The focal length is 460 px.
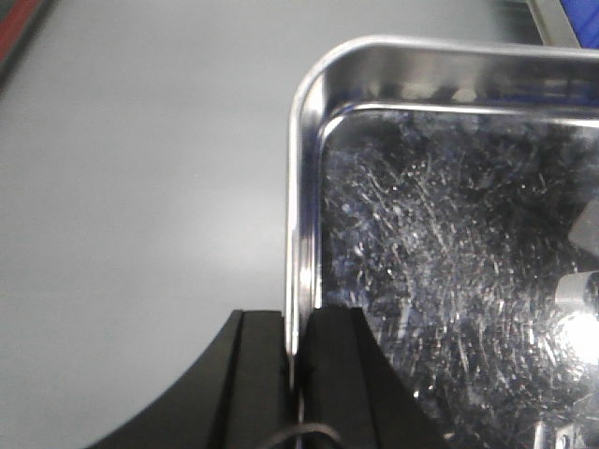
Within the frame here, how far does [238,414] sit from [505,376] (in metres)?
0.09

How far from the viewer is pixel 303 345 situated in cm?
10.2

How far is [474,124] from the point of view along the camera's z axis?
159 millimetres

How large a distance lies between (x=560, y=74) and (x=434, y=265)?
0.281 feet

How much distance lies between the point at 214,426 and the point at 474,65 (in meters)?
0.14

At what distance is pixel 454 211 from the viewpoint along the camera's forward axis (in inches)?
5.96

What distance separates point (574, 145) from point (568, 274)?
4.5 centimetres

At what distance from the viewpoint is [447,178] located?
0.15 meters

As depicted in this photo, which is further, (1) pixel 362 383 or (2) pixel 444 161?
(2) pixel 444 161

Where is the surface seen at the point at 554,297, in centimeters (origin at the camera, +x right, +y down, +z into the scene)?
(8.3, 3.0, 14.7)

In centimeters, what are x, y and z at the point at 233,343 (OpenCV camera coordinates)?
(-1.2, 3.0, 9.8)

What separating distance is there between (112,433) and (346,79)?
0.393 ft

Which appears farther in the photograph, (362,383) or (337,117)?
(337,117)

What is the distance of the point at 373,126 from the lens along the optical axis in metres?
0.16

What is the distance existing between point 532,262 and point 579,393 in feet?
0.13

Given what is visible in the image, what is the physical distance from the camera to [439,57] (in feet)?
0.52

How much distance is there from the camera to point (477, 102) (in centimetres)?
16.1

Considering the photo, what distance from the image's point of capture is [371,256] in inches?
5.74

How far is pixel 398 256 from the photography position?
146 millimetres

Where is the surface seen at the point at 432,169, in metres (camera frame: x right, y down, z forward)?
(0.048, -0.011, 0.154)

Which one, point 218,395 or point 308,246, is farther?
point 308,246
